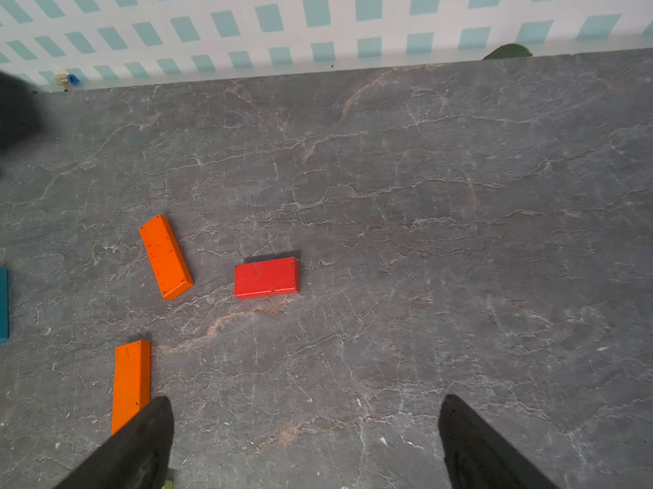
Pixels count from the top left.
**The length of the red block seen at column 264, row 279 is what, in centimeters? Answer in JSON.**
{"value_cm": 6}

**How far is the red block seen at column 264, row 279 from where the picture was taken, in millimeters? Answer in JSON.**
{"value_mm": 287}

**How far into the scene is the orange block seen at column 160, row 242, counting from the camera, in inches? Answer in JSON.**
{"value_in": 13}

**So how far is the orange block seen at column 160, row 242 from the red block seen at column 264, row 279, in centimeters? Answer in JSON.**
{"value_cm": 13}

